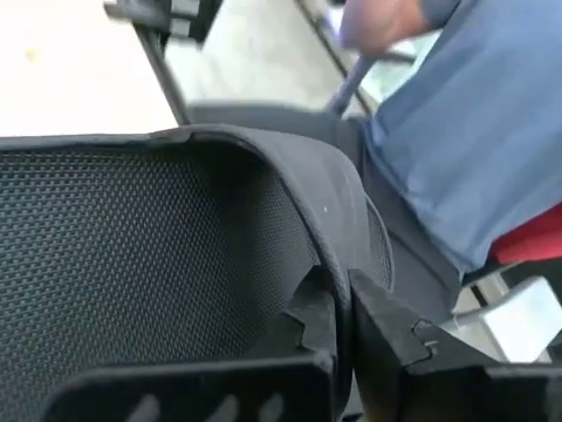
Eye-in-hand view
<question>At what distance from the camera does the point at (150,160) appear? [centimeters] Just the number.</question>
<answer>13.3</answer>
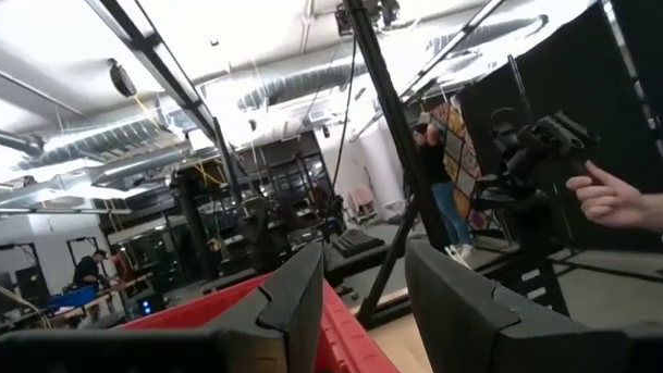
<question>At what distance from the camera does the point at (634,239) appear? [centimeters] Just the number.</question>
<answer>247.6</answer>
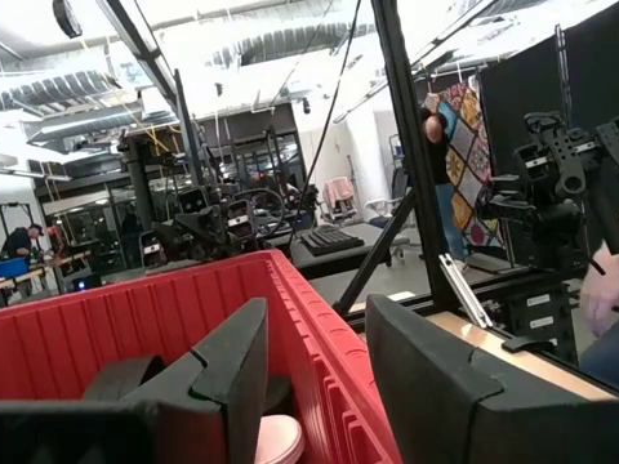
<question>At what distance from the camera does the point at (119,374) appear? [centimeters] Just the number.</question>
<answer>52.6</answer>
